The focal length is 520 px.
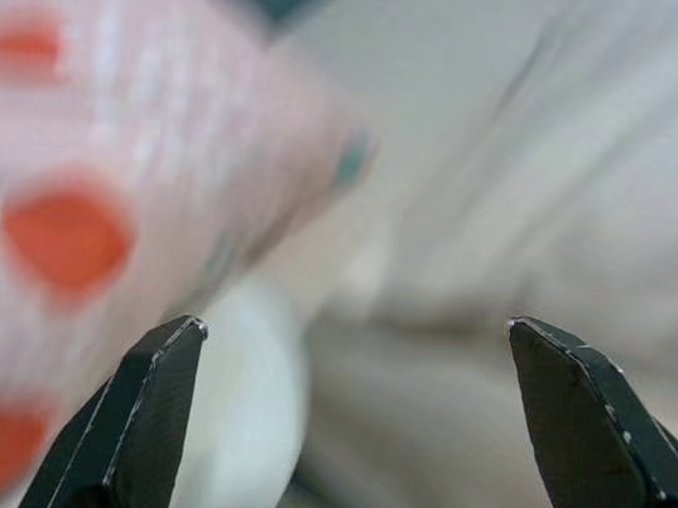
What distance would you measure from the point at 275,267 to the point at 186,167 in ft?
0.335

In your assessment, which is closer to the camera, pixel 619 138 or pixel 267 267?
pixel 619 138

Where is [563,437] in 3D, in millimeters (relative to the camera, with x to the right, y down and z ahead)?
(39, 32, 88)

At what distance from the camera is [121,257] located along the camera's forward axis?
24.0 cm

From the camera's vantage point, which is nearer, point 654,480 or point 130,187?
point 654,480

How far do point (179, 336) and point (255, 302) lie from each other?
0.794 feet

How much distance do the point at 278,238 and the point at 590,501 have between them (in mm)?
265

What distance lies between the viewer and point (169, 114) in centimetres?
26.8

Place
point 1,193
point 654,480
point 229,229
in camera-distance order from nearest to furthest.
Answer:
point 654,480
point 1,193
point 229,229

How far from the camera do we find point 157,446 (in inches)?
3.18

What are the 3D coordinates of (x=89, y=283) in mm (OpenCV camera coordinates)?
(-115, 14, 232)

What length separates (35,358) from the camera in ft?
0.731

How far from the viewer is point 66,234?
0.227 metres

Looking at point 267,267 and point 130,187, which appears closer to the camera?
point 130,187

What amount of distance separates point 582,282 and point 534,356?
0.456ft

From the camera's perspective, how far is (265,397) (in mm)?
296

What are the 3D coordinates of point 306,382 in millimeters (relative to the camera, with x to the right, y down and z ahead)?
(-20, 78, 309)

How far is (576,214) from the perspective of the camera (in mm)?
238

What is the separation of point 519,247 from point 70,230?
20.9 centimetres

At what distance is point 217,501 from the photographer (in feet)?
0.834

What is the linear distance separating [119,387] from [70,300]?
175mm

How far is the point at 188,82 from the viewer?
11.11 inches

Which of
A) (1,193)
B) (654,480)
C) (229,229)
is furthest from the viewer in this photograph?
(229,229)
